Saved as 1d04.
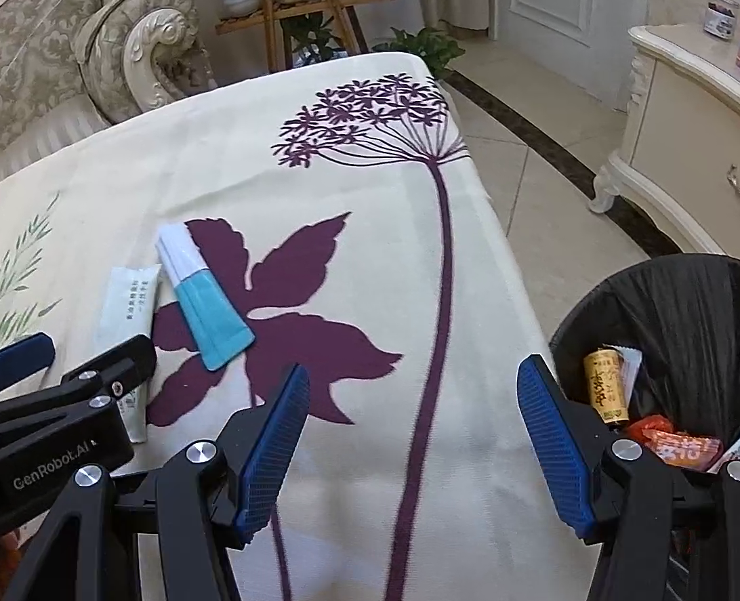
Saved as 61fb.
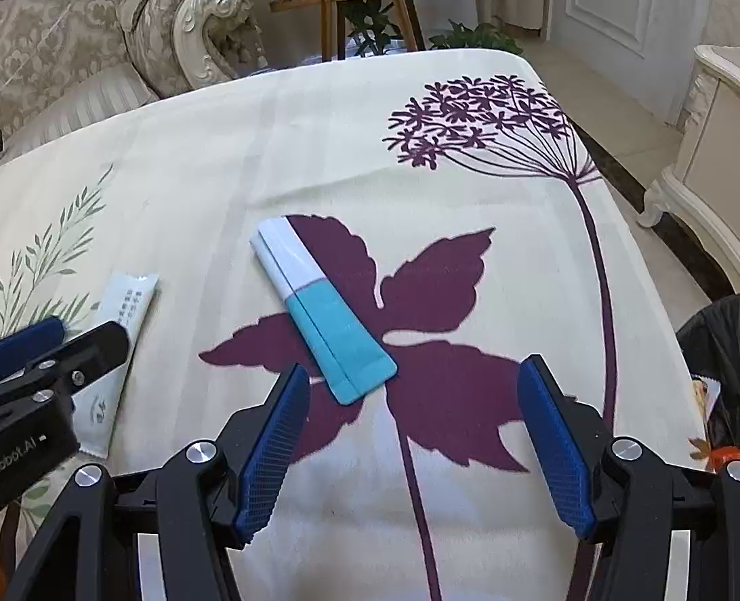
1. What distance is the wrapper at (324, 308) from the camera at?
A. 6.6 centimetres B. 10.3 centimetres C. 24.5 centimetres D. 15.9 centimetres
D
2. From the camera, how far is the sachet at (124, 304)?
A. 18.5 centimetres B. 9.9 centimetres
A
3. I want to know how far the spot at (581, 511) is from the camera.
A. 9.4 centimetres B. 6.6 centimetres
B
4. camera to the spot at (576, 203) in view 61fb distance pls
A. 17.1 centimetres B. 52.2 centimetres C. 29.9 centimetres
A
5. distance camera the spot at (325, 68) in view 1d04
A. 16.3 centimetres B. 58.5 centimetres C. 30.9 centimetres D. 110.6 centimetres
C
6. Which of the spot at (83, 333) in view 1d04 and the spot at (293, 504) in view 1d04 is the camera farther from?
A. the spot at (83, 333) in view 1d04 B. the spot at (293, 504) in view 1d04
A
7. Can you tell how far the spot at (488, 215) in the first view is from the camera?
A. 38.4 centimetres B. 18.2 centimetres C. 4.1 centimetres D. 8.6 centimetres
B
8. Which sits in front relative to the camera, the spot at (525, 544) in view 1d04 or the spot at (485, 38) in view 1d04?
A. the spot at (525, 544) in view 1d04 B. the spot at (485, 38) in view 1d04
A
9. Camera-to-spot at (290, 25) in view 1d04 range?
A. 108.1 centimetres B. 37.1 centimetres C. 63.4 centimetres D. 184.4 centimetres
A
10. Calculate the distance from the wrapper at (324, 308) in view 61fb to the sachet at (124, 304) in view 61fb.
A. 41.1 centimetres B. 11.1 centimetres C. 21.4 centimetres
B
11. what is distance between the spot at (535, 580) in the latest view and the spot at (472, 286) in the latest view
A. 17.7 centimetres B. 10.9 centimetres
B
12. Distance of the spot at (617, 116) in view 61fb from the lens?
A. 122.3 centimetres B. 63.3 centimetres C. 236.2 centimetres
A
